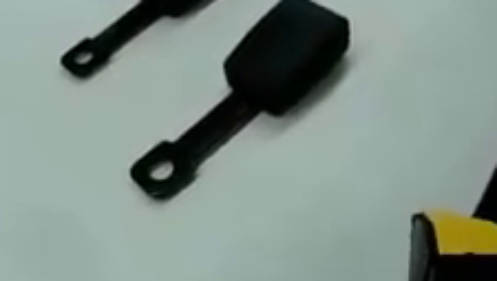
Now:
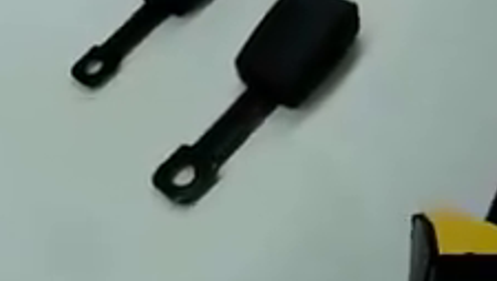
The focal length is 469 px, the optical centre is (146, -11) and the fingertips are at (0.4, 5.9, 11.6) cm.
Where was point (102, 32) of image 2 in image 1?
[95, 26]
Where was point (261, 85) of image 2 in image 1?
[247, 89]
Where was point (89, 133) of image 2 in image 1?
[74, 123]
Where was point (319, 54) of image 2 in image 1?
[307, 64]
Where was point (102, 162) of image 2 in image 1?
[85, 153]
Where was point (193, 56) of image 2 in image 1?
[183, 56]
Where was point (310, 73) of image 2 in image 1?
[297, 83]
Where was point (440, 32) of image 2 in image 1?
[429, 55]
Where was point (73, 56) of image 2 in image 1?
[64, 46]
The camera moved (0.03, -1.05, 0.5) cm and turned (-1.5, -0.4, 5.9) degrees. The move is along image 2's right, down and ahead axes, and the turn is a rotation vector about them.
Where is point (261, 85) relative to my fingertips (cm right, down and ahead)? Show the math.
Match in image 1: (247, 89)
Lens distortion: small
Without the rotation = (247, 89) rotated by (1.5, 0.4, -5.9) degrees = (259, 65)
Parallax in y = 65 - 85 = -20 px
Pixels from centre = 65 - (-11) = 76 px
Depth = (focal length · move down - pixels from centre · move ahead) / parallax = (469 · (-1.05) - 76 · 0.5) / (-20) = (-492.45 - 38) / (-20) = -530.45 / (-20) = 26.5 cm
Right of the camera ≈ 6.8 cm
Down from the camera ≈ 5.6 cm
From the fingertips = (right, down, depth) - fingertips = (6.8, 5.6, 26.5) - (0.4, 5.9, 11.6) = (6.4, -0.3, 14.9) cm
Between the fingers? no
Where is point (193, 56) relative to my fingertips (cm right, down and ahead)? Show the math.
Match in image 1: (183, 56)
Lens distortion: small
Without the rotation = (183, 56) rotated by (1.5, 0.4, -5.9) degrees = (192, 39)
Parallax in y = 39 - 56 = -17 px
Pixels from centre = 39 - (-11) = 50 px
Depth = (focal length · move down - pixels from centre · move ahead) / parallax = (469 · (-1.05) - 50 · 0.5) / (-17) = (-492.45 - 25) / (-17) = -517.45 / (-17) = 30.4 cm
Right of the camera = (x - centre x) · depth / focal length = (193 - 146) · 30.4 / 469 = 3.0 cm
Down from the camera = (y - centre y) · depth / focal length = (56 - (-11)) · 30.4 / 469 = 4.3 cm
From the fingertips = (right, down, depth) - fingertips = (3.0, 4.3, 30.4) - (0.4, 5.9, 11.6) = (2.6, -1.6, 18.8) cm
Between the fingers? no
